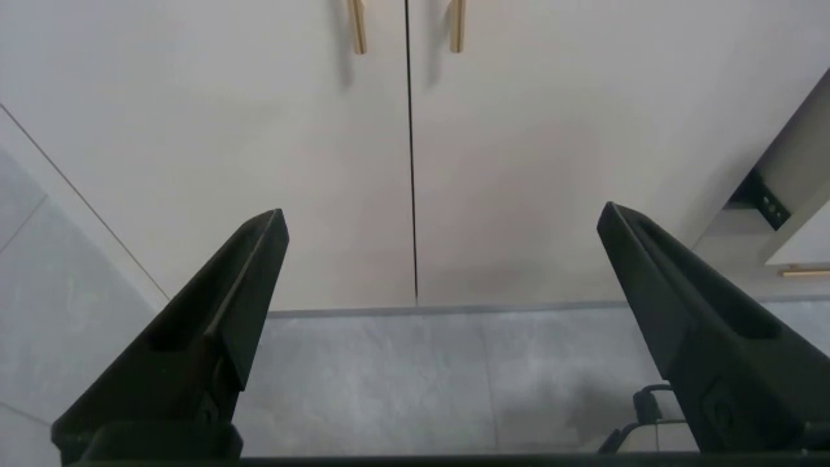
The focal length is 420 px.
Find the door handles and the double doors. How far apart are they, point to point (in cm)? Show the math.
Door handles: pixel (355, 26), depth ≈ 32.0 cm
Double doors: pixel (520, 155), depth ≈ 45.5 cm
Difference across the image ≈ 17.5 cm
Depth difference = 45.5 - 32.0 = 13.5 cm
Distance = √(difference across the image² + depth difference²) = √(17.5² + 13.5²) = 22.1 cm
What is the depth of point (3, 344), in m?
0.43
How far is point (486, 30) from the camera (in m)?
0.35
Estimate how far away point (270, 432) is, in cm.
63.8
